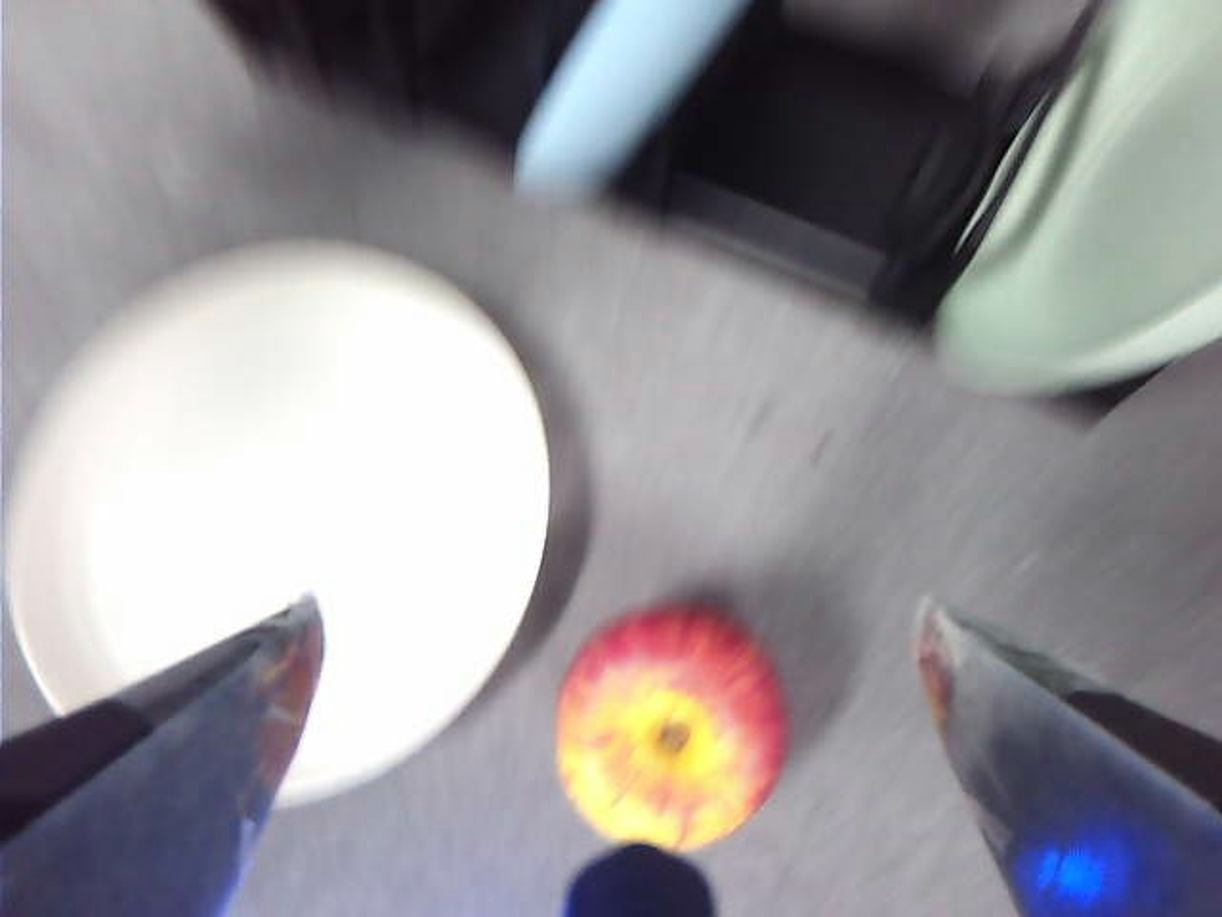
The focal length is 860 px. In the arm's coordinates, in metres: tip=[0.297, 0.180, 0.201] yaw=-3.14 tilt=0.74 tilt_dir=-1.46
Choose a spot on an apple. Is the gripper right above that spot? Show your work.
Apple: at (673, 734)
Going straight down, the gripper lands at: (661, 695)
Error right in the image: about 0.003 m
Error up in the image: about -0.010 m
Image right, in the arm's axes = (cos(yaw), sin(yaw)) = (cos(-3.14), sin(-3.14)) = (-1.000, -0.002)
Image up, in the arm's axes = (-sin(yaw), cos(yaw)) = (0.002, -1.000)
Move = error right * image right + error up * image up = 0.003 * (-1.000, -0.002) + (-0.010) * (0.002, -1.000) = (-0.003, 0.010) m
New position = tip + move = (0.297, 0.180) + (-0.003, 0.010) = (0.294, 0.190) m
Length of the move = sqrt((-0.003)^2 + 0.010^2) = 0.010 m
Lined up (within 0.02 m)? 0.010 < 0.02, so yes
